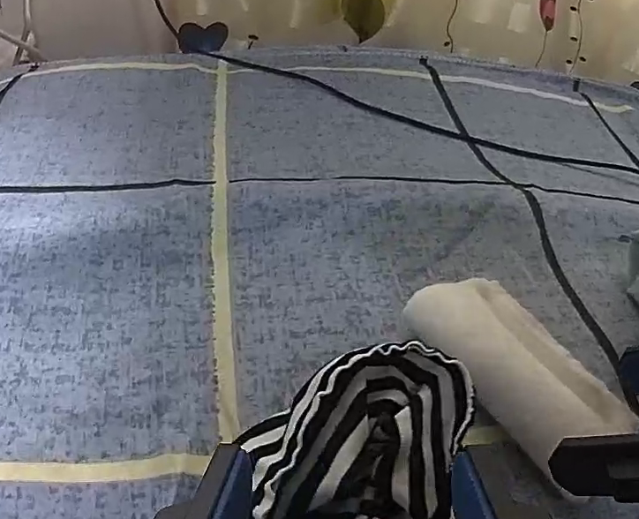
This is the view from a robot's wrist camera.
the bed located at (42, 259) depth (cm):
22
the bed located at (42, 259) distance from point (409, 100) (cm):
28
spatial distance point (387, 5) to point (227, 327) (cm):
37
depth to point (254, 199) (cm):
27
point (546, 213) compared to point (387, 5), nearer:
point (546, 213)
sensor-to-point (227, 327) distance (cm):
21
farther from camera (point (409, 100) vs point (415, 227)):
point (409, 100)
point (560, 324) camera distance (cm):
23
